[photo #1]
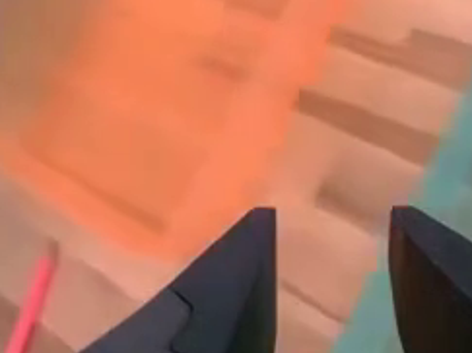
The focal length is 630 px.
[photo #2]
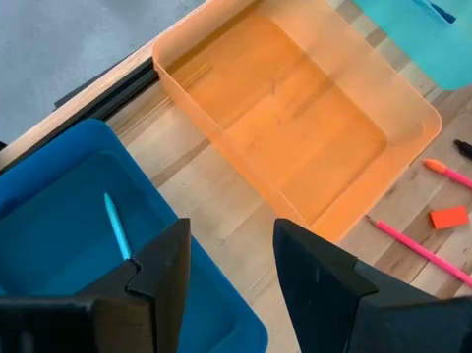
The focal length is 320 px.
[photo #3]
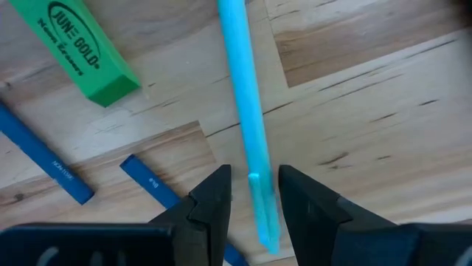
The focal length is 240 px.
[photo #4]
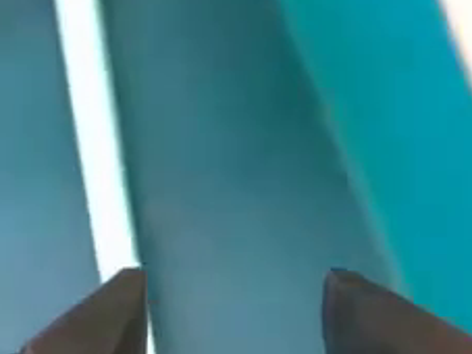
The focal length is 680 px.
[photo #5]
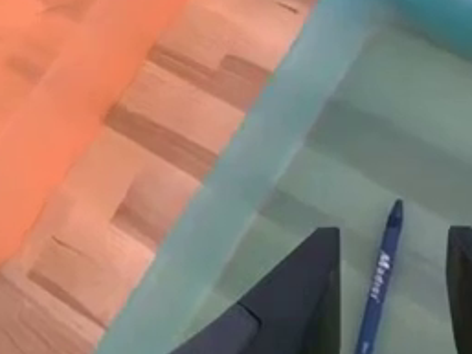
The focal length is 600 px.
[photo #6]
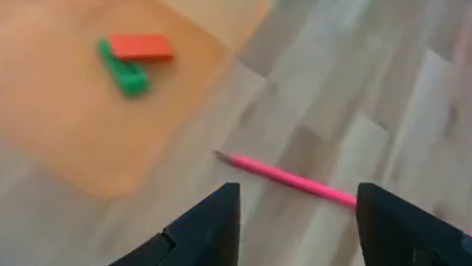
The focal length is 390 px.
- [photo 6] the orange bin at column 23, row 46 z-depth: 11.5 inches
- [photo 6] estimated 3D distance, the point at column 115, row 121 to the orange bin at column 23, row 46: 3.3 inches
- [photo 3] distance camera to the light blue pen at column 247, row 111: 3.7 inches
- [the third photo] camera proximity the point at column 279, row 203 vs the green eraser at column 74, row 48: the green eraser at column 74, row 48
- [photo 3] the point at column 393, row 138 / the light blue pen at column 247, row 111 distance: 2.4 inches
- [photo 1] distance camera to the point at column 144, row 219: 14.8 inches
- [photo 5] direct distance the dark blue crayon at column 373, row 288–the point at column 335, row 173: 2.5 inches
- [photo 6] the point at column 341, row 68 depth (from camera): 14.8 inches
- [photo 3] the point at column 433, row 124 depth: 3.7 inches
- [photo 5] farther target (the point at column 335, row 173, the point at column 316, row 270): the point at column 335, row 173
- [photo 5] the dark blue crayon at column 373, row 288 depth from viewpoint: 11.3 inches
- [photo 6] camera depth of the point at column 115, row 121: 11.3 inches
